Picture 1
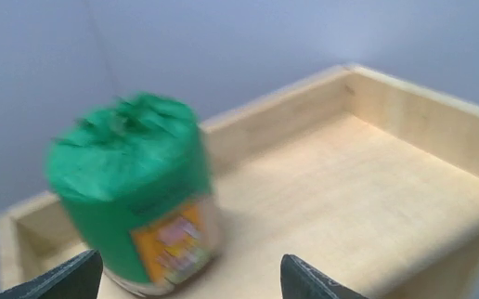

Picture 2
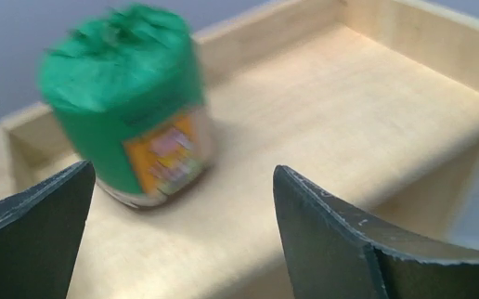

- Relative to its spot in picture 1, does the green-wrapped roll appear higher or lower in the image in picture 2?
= higher
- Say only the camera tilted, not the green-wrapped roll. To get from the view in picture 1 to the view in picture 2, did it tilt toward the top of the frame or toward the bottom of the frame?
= toward the bottom of the frame
